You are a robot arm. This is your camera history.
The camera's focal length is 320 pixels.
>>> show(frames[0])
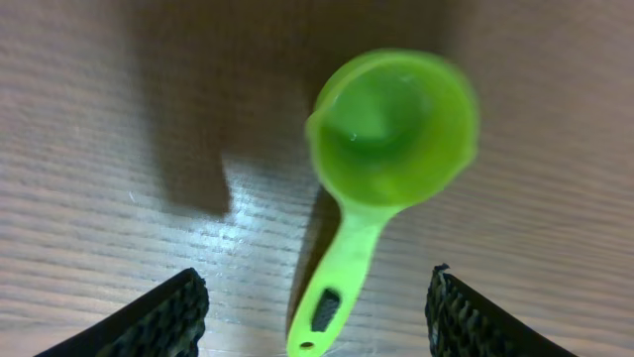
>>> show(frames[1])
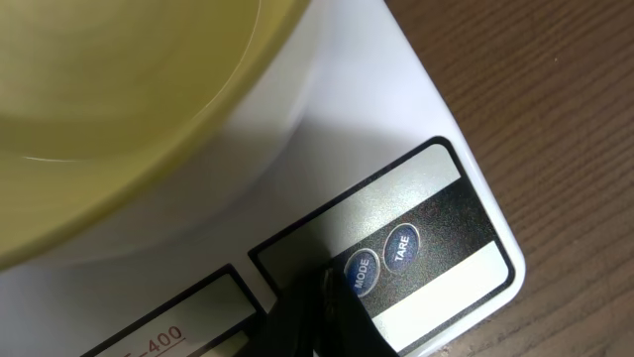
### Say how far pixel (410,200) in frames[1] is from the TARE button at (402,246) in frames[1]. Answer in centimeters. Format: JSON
{"result_cm": 1.4}

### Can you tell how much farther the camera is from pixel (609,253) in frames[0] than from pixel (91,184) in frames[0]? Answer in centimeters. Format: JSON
{"result_cm": 4.5}

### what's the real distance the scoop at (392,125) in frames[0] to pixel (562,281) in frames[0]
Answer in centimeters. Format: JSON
{"result_cm": 12.7}

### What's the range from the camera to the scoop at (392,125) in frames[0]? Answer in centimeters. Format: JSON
{"result_cm": 11.1}

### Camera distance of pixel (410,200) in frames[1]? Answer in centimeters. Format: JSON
{"result_cm": 9.7}

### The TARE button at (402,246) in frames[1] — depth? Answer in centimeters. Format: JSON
{"result_cm": 9.8}

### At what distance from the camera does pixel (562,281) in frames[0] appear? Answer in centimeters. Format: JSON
{"result_cm": 15.8}

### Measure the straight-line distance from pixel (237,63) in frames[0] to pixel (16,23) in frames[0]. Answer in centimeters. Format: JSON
{"result_cm": 6.1}

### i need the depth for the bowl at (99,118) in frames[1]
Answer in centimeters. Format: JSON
{"result_cm": 6.8}

